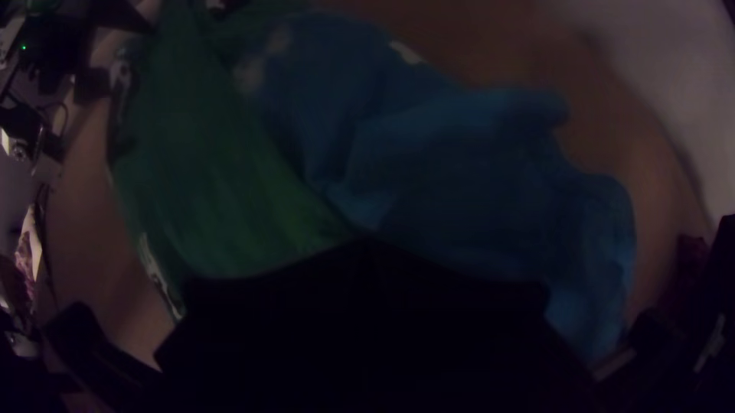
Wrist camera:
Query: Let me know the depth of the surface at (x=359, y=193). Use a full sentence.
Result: Along the camera's viewing axis, the surface at (x=359, y=193) is 10.8 centimetres out.
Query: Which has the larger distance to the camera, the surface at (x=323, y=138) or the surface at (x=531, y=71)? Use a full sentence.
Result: Seen from the camera, of the surface at (x=323, y=138) and the surface at (x=531, y=71) the further one is the surface at (x=531, y=71).
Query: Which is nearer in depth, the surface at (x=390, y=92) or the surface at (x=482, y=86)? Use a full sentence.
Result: For the surface at (x=390, y=92) versus the surface at (x=482, y=86), closer to the camera is the surface at (x=390, y=92).
